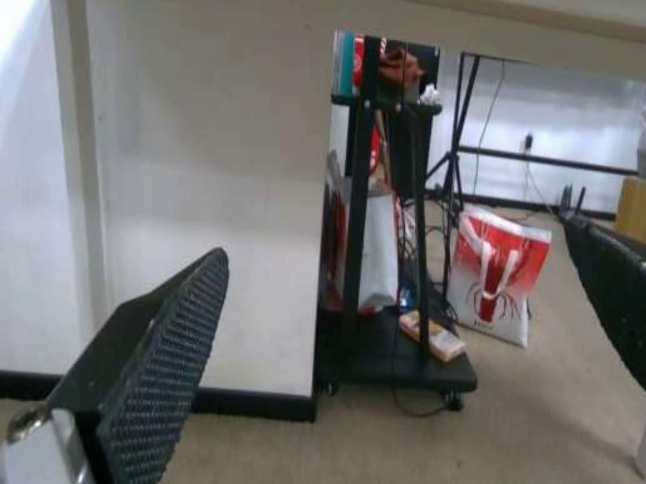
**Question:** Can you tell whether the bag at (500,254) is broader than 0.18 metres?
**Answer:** yep

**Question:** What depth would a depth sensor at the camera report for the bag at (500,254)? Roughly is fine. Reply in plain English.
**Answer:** Looking through the camera, the bag at (500,254) is about 1.3 metres away.

